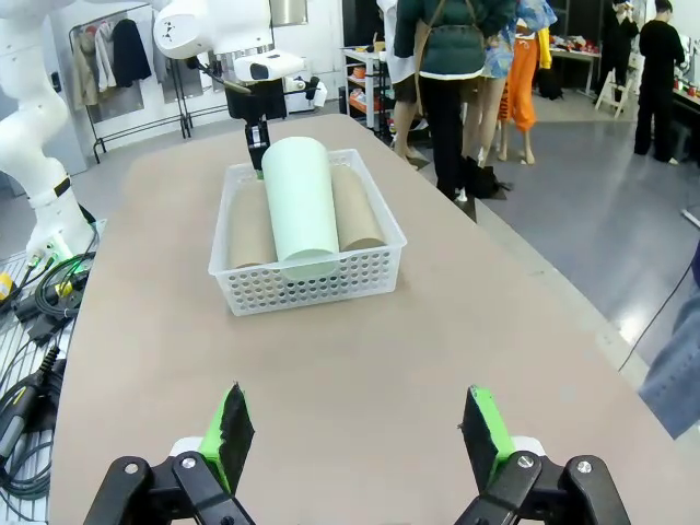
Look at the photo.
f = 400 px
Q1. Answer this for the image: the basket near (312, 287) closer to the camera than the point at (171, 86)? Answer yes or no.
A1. Yes

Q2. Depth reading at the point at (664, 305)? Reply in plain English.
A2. The point at (664, 305) has a depth from the camera of 1519 mm.

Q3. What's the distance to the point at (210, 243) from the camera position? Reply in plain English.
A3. The point at (210, 243) sits 567 mm from the camera.

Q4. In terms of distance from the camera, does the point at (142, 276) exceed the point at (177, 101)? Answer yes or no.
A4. No

